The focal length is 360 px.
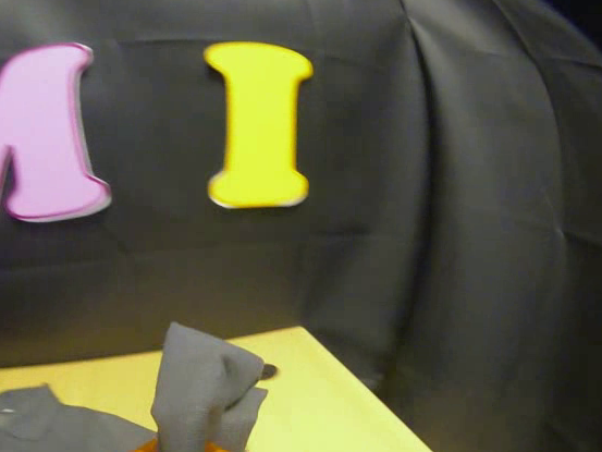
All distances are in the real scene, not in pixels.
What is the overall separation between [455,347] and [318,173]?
42.5 centimetres

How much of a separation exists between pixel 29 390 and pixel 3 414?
2.70 inches

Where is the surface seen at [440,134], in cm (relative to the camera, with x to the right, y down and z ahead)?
(28.0, -20.4, 61.9)

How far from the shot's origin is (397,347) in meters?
0.696

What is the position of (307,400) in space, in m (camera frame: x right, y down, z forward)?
(0.025, 0.271, 0.442)

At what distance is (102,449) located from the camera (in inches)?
10.88

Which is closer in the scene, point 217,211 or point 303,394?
point 303,394

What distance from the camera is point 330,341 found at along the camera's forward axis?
2.313ft

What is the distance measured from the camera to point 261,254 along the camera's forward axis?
23.50 inches

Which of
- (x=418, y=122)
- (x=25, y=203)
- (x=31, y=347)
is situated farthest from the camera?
(x=418, y=122)

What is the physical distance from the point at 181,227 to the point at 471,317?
53.0cm

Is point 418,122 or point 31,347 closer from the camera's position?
point 31,347

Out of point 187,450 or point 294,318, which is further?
point 294,318

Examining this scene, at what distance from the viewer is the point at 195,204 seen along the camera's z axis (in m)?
0.511

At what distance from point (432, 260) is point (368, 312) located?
0.584 feet

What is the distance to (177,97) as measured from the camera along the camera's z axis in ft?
1.490

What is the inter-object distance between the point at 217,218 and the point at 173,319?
0.220 m

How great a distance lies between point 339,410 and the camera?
0.420m

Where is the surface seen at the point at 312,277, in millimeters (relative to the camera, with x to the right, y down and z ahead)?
(24, 108, 664)

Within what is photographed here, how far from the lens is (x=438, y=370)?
1.966 feet

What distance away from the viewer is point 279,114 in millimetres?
530

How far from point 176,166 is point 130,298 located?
259 mm

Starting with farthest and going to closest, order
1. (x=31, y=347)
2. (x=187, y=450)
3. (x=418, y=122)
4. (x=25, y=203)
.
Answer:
(x=418, y=122), (x=31, y=347), (x=25, y=203), (x=187, y=450)
